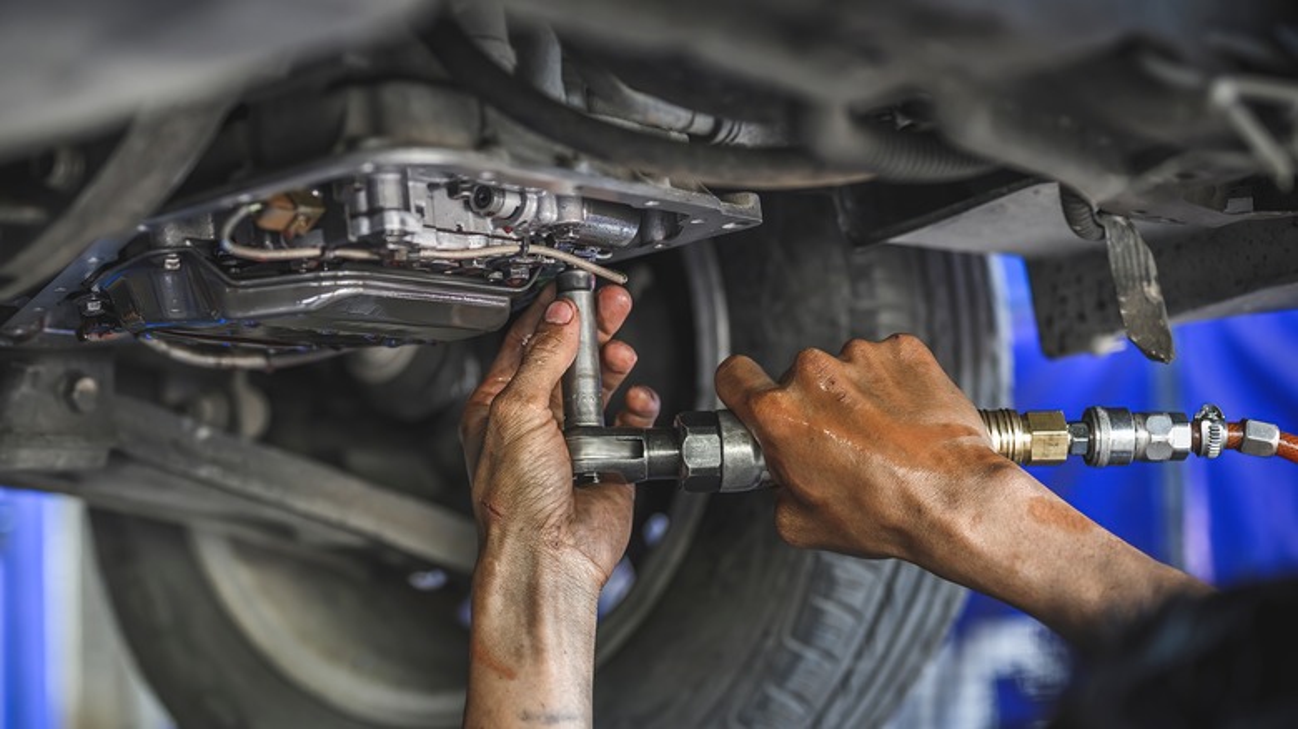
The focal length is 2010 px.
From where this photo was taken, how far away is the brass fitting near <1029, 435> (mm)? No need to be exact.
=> 1102
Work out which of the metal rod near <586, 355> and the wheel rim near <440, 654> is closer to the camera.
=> metal rod
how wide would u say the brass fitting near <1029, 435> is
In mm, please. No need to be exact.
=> 30
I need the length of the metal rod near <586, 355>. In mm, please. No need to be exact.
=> 88
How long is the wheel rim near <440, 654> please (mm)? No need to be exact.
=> 392
